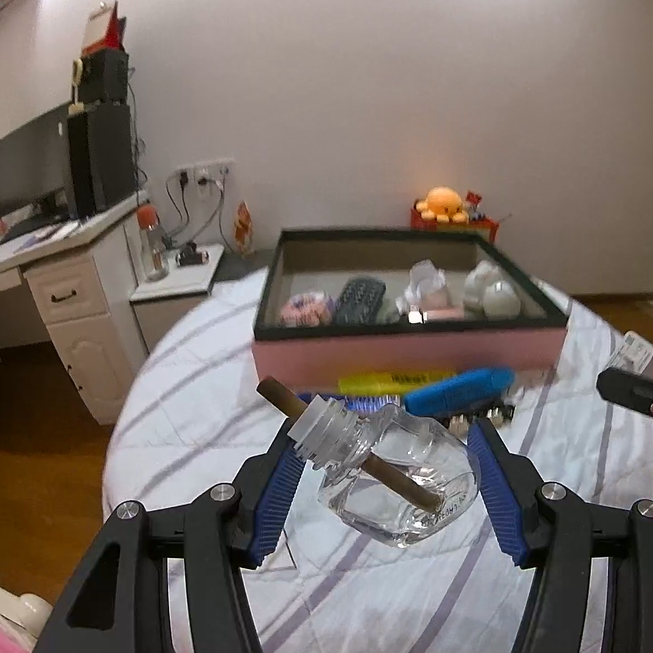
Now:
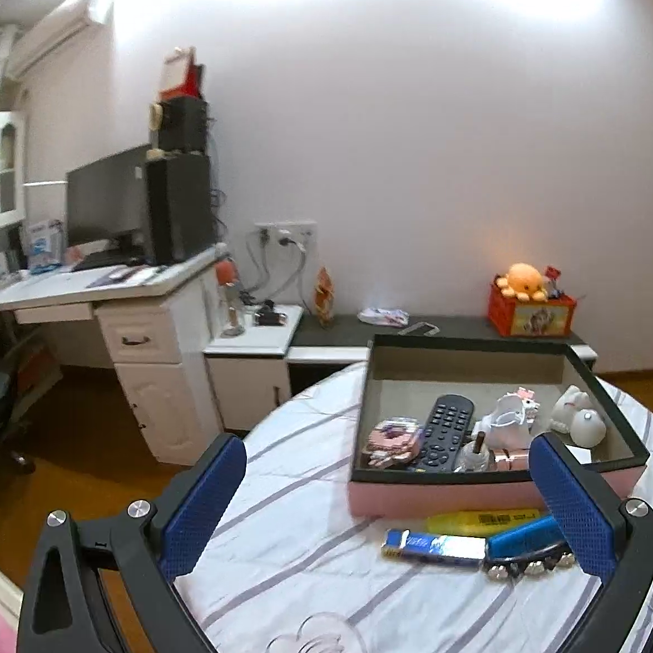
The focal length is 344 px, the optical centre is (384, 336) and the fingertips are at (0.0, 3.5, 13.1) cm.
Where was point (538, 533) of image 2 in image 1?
[457, 391]
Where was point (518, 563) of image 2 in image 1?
[440, 420]
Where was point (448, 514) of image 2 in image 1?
[359, 375]
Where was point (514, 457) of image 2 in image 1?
[429, 315]
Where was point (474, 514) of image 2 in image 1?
[387, 374]
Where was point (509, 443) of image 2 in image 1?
[418, 305]
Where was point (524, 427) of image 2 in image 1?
[436, 292]
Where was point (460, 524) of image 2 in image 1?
[373, 384]
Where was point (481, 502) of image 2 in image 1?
[394, 360]
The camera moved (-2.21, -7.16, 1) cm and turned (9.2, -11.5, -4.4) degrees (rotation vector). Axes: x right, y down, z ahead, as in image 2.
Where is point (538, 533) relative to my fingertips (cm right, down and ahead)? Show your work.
Same point in image 1: (457, 391)
Lens distortion: too large to triangulate
Depth by eye ≈ 22.2 cm
Right of the camera ≈ 12.4 cm
Down from the camera ≈ 15.8 cm
Offset = (right, down, depth) − fingertips = (12.4, 15.8, 22.2) − (0.0, 3.5, 13.1) = (12.4, 12.3, 9.1) cm
Between the fingers? no
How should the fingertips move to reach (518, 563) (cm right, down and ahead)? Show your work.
Same point in image 1: (440, 420)
Lens distortion: too large to triangulate
Depth by eye ≈ 20.5 cm
Right of the camera ≈ 10.3 cm
Down from the camera ≈ 17.4 cm
Offset = (right, down, depth) − fingertips = (10.3, 17.4, 20.5) − (0.0, 3.5, 13.1) = (10.3, 13.9, 7.4) cm
Between the fingers? no
